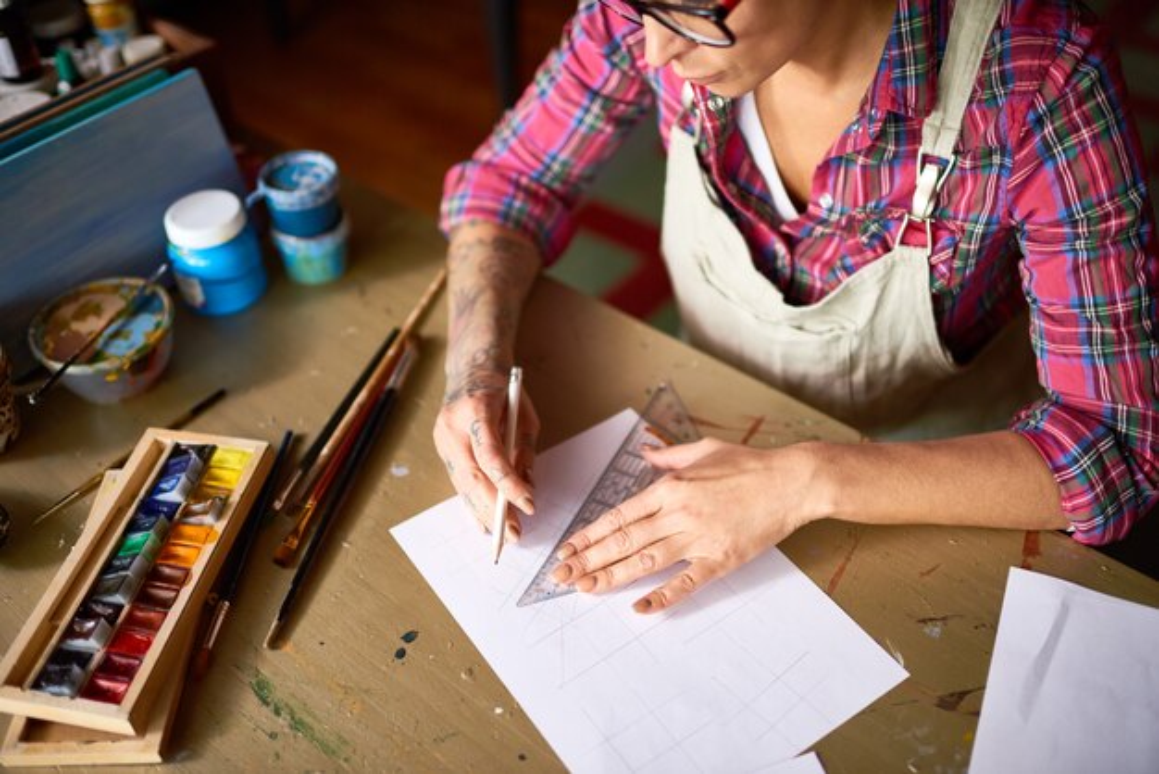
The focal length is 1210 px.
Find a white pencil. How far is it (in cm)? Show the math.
Position in the image: (510, 450)
Endpoints: (495, 561), (517, 365)
Apparent size = sqrt((517 - 495)**2 + (561 - 365)**2) = 197 px
Physical size ~ 12.2 cm
Depth = focal length * physical size / apparent size = 1210 * 12.2 / 197 = 74.9 cm
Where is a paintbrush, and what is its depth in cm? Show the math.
Position in the image: (343, 486)
Endpoints: (265, 645), (410, 337)
Apparent size = sqrt((410 - 265)**2 + (645 - 337)**2) = 340 px
Physical size ~ 22.6 cm
Depth = focal length * physical size / apparent size = 1210 * 22.6 / 340 = 80.4 cm
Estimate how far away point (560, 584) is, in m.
0.735
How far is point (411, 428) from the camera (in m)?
0.829
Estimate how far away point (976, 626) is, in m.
0.718
